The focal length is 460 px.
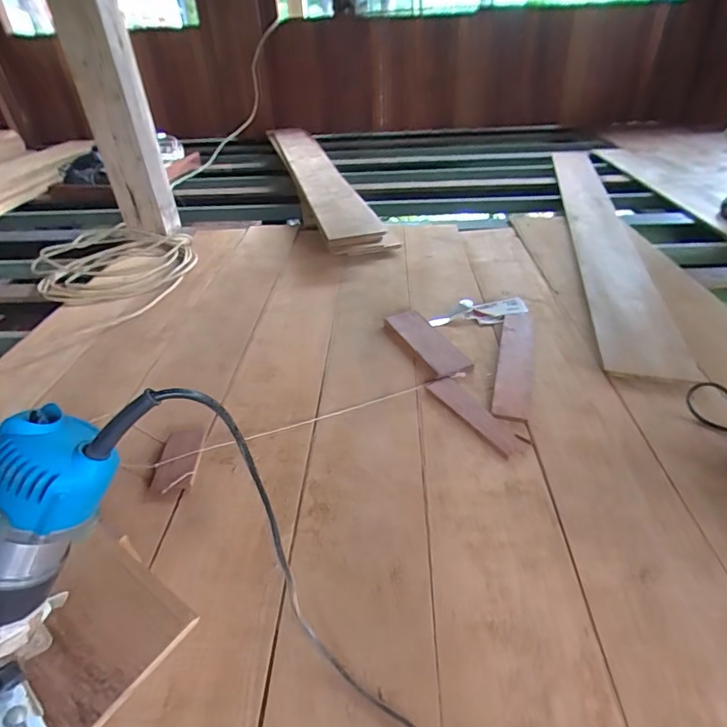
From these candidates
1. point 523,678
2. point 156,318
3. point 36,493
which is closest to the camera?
point 36,493

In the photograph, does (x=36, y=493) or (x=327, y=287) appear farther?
(x=327, y=287)

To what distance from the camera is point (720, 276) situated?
121.2cm

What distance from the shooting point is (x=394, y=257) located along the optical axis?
139.5 cm

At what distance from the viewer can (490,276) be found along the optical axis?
1.282 meters

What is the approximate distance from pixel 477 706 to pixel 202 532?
42.0 cm

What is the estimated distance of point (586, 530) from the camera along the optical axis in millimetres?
650

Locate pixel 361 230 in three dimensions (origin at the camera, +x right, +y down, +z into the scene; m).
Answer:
(-0.005, -0.399, 1.370)

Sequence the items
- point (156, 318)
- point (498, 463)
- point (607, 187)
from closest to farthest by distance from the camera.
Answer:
point (498, 463) < point (156, 318) < point (607, 187)

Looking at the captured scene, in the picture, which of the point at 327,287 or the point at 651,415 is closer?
the point at 651,415

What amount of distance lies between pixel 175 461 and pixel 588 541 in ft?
2.126

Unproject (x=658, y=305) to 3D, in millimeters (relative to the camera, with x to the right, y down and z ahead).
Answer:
(670, -132, 1040)

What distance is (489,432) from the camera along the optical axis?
803mm

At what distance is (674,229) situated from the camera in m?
1.454

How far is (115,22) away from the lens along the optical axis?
102.5 centimetres

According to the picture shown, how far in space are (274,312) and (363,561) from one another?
2.277 feet

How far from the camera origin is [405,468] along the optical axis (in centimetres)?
75.8

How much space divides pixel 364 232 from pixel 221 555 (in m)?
0.996

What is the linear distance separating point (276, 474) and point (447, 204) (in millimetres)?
1500

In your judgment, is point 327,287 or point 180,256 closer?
point 327,287

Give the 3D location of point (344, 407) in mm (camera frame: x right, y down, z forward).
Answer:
(-36, 85, 877)

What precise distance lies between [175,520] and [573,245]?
4.186ft

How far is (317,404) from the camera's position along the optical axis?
2.899ft
